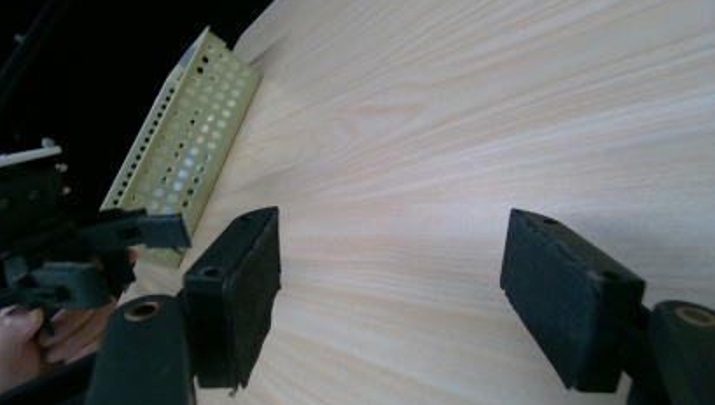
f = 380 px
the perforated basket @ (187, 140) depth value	43.2cm
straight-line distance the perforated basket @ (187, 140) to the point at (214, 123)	3.9cm
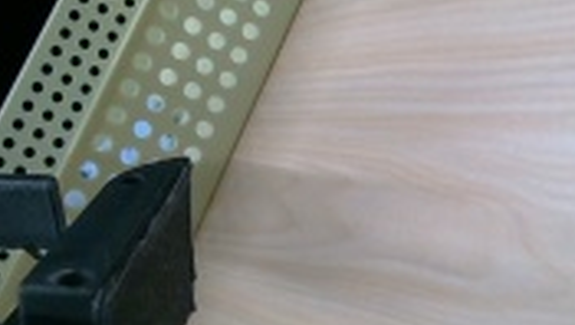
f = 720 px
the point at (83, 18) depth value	53.8cm
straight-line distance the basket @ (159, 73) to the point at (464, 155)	17.6cm
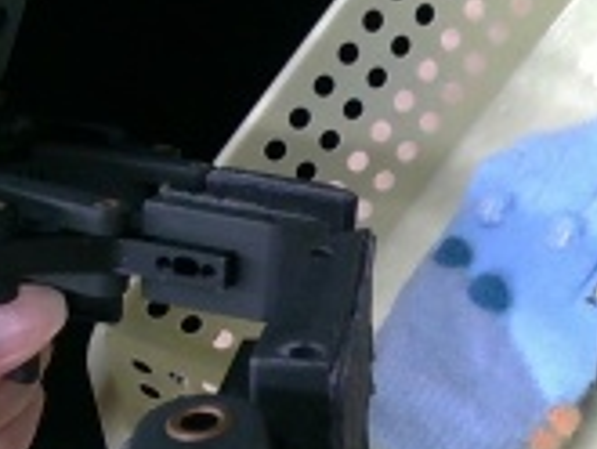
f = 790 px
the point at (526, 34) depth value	31.5cm
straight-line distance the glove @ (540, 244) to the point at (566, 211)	1.4cm
